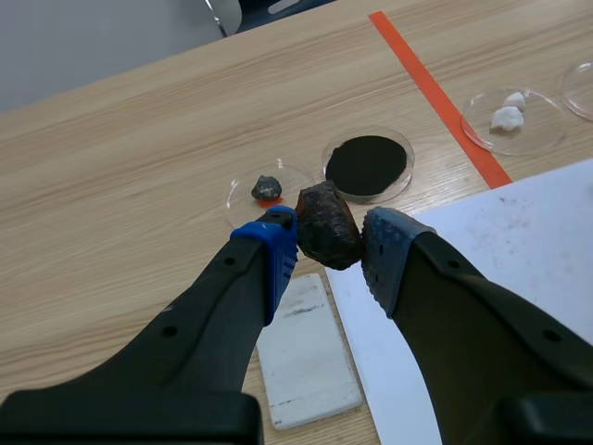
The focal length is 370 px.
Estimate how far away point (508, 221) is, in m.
0.294
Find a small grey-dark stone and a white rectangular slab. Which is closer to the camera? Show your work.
Small grey-dark stone: pixel (268, 188), depth ≈ 34.3 cm
White rectangular slab: pixel (305, 349), depth ≈ 26.4 cm
Depths: 26.4 < 34.3
Closer to the camera: white rectangular slab
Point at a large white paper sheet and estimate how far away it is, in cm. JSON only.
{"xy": [519, 222], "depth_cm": 29.1}
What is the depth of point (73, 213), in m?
0.404
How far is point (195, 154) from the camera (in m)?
0.415
